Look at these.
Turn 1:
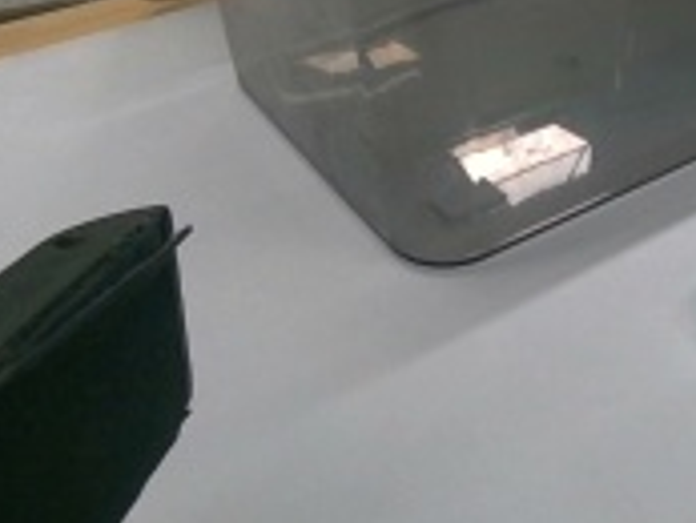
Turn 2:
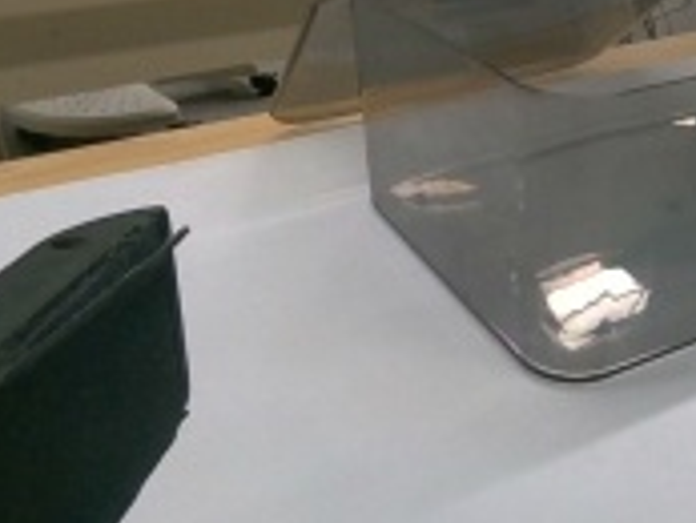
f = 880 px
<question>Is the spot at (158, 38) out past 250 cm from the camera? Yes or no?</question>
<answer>No</answer>
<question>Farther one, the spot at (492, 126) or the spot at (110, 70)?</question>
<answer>Of the spot at (492, 126) and the spot at (110, 70), the more distant from the viewpoint is the spot at (110, 70).</answer>
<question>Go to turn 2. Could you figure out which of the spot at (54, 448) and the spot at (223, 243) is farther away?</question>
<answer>Ranking the spot at (54, 448) and the spot at (223, 243) by depth, the farther comes out as the spot at (223, 243).</answer>
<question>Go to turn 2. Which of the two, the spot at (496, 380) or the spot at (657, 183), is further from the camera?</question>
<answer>Comparing the spot at (657, 183) and the spot at (496, 380), the more distant object is the spot at (496, 380).</answer>
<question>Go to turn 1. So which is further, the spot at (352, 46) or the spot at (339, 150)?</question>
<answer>As for the spot at (352, 46) and the spot at (339, 150), the farther away is the spot at (339, 150).</answer>
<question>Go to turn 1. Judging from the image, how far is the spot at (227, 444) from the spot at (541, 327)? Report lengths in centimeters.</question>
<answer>A straight line from the spot at (227, 444) to the spot at (541, 327) would be 8 cm long.</answer>
